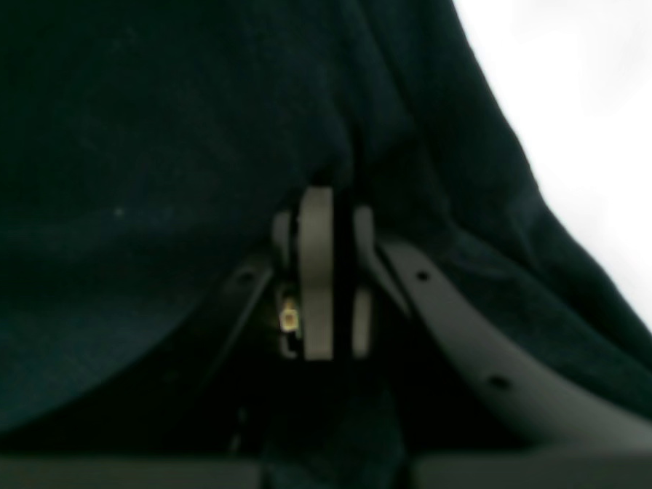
the spot at (x=388, y=188) camera depth: 11 cm
Distance (the spot at (x=39, y=228), the spot at (x=388, y=188)): 11 cm
which farther the spot at (x=556, y=412) vs the spot at (x=648, y=204): the spot at (x=648, y=204)
the spot at (x=39, y=228) depth beyond the spot at (x=615, y=83): 3 cm
camera depth of the spot at (x=157, y=160): 12 cm
the spot at (x=94, y=214) depth estimate: 13 cm
